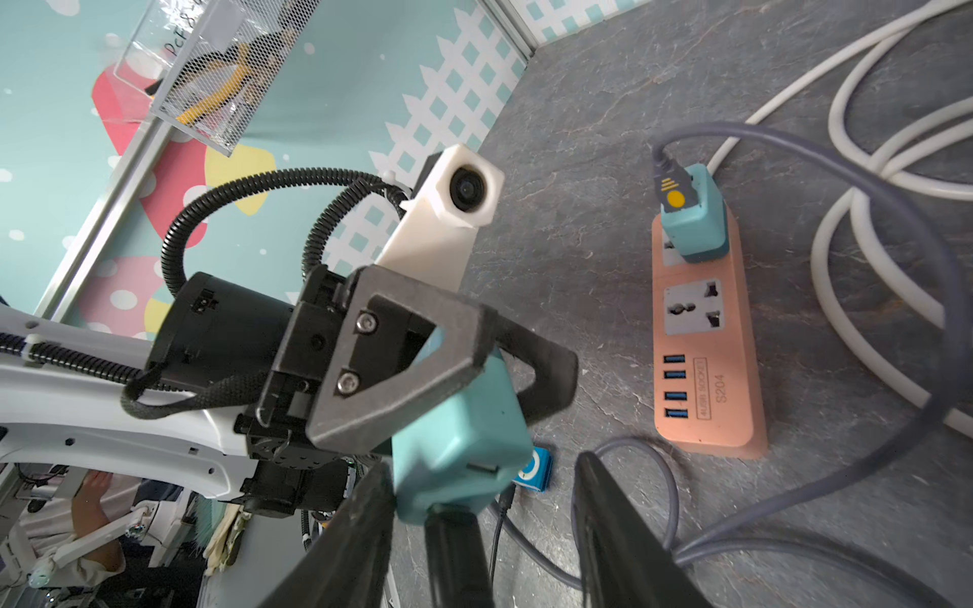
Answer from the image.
1. distance from camera to the peach power strip? Measure in centimetres. Round it. Spell it out.
Twenty centimetres.
2. distance from camera to the teal charger block at [461, 452]? Measure in centimetres. Round it. Spell it out.
Nine centimetres.
3. With respect to the gripper, is the peach power strip located on the left or on the right?
Right.
4. In the wrist-mounted camera's frame, is an up or a down shift needed to point at the teal charger block at [461, 452]?
Up.
